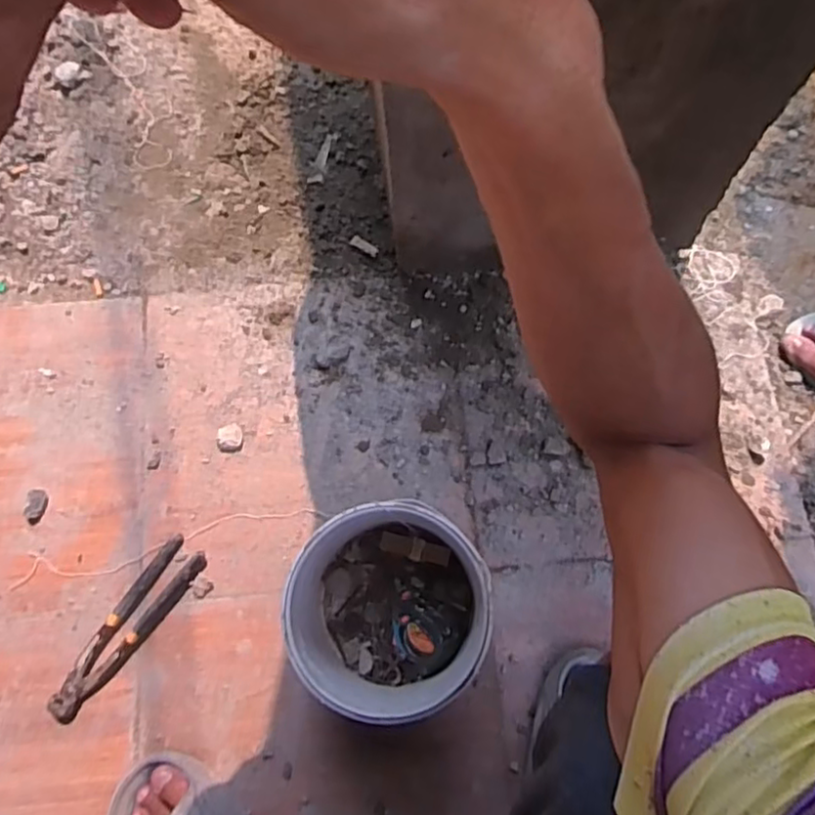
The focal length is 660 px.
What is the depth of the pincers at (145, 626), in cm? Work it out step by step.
Endpoints: (195, 553), (61, 724)
Physical span ≈ 24.4 cm
Span in pixels = √((195 − 61)² + (724 − 553)²) = 217 px
Distance = focal length × physical span / span in pixels = 660 × 24.4 / 217 = 74.2 cm
